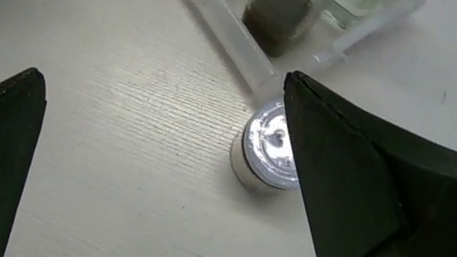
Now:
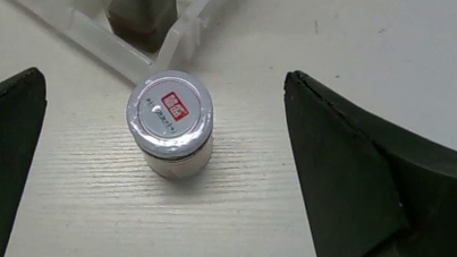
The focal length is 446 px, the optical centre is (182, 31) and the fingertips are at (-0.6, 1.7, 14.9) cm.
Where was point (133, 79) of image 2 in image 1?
[246, 76]
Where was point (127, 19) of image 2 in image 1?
[267, 21]
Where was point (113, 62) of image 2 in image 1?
[234, 54]
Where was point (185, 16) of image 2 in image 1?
[331, 46]
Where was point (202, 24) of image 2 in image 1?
[343, 59]
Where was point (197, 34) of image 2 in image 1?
[330, 64]
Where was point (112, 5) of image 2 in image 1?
[257, 0]
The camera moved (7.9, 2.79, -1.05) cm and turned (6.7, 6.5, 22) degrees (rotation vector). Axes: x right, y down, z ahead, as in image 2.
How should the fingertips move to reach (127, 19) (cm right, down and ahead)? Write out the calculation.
In image 1: (267, 21)
Lens distortion: small
With the camera's turn undone = (267, 21) rotated by (-6.7, -6.5, -22) degrees = (217, 51)
Disparity in x = 217 − 127 = 90 px
Pixels from centre = 217 − 182 = 35 px
Depth = (focal length × move right − pixels from centre × move ahead) / disparity = (446 × 7.9 − 35 × (-1.05)) / 90 = (3523.4 − (-36.75)) / 90 = 3560.15 / 90 = 39.6 cm
Right of the camera = (x − centre x) × depth / focal length = (127 − 182) × 39.6 / 446 = -4.9 cm
Down from the camera = (y − centre y) × depth / focal length = (19 − 31) × 39.6 / 446 = -1.1 cm
From the fingertips = (right, down, depth) − fingertips = (-4.9, -1.1, 39.6) − (-0.6, 1.7, 14.9) = (-4.3, -2.8, 24.7) cm
Between the fingers? no
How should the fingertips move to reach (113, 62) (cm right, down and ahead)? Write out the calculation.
In image 1: (234, 54)
Lens distortion: small
With the camera's turn undone = (234, 54) rotated by (-6.7, -6.5, -22) degrees = (199, 94)
Disparity in x = 199 − 113 = 86 px
Pixels from centre = 199 − 182 = 17 px
Depth = (focal length × move right − pixels from centre × move ahead) / disparity = (446 × 7.9 − 17 × (-1.05)) / 86 = (3523.4 − (-17.85)) / 86 = 3541.25 / 86 = 41.2 cm
Right of the camera = (x − centre x) × depth / focal length = (113 − 182) × 41.2 / 446 = -6.4 cm
Down from the camera = (y − centre y) × depth / focal length = (62 − 31) × 41.2 / 446 = 2.9 cm
From the fingertips = (right, down, depth) − fingertips = (-6.4, 2.9, 41.2) − (-0.6, 1.7, 14.9) = (-5.8, 1.2, 26.3) cm
Between the fingers? no
